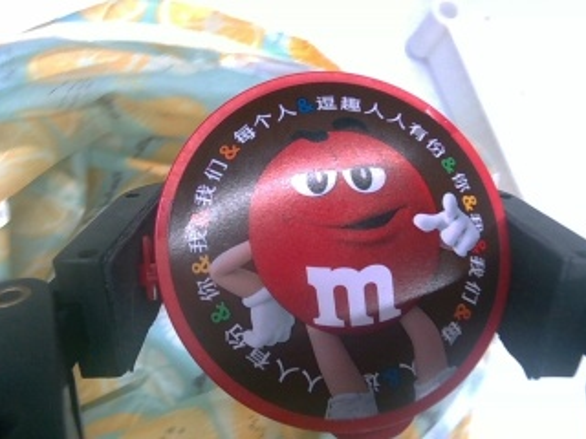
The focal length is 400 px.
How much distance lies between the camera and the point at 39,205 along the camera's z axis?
18.0 centimetres

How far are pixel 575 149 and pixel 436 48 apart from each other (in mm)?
116

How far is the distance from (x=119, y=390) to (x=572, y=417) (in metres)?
0.252

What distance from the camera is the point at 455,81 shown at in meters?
0.230

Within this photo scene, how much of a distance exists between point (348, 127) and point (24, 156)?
0.148m

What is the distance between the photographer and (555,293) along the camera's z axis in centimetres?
6.9

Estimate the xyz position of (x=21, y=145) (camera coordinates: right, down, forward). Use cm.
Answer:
(-11.3, -3.1, 16.2)

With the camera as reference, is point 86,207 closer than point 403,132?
No

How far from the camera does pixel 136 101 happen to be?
159 mm

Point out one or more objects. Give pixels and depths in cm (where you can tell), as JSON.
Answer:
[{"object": "patterned cloth bag", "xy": [17, 165], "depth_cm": 16.1}, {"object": "round red candy tin", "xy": [328, 255]}]

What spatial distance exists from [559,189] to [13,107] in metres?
0.296

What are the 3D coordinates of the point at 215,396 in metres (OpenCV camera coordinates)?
(-0.037, 0.083, 0.185)

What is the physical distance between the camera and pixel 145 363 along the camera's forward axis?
194 millimetres

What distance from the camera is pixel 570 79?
0.267 meters

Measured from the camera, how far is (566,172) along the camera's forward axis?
10.09 inches

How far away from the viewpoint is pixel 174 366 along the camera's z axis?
0.640ft

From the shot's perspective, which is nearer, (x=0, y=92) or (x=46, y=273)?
(x=0, y=92)
